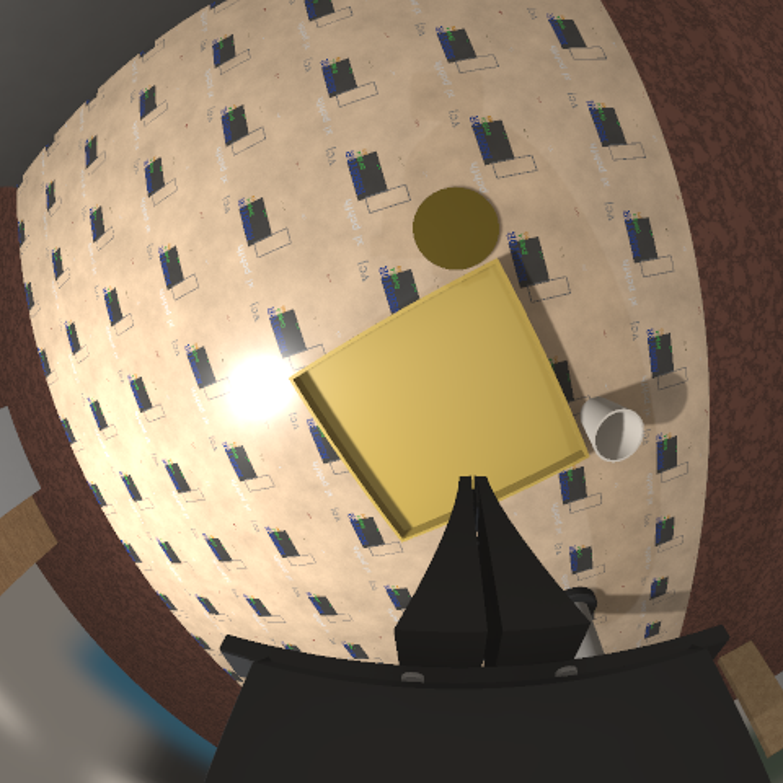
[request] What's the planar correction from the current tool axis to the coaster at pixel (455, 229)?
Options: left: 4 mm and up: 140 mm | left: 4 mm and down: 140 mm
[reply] left: 4 mm and up: 140 mm
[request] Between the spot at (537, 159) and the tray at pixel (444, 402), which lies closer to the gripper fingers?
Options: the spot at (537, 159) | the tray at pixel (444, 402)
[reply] the tray at pixel (444, 402)
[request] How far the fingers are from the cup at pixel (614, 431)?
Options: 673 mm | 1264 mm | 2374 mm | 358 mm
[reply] 358 mm
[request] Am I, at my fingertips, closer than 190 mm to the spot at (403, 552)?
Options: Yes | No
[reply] No
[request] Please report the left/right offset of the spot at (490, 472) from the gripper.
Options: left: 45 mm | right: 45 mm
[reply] right: 45 mm
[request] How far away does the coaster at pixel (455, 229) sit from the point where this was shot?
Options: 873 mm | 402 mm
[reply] 402 mm
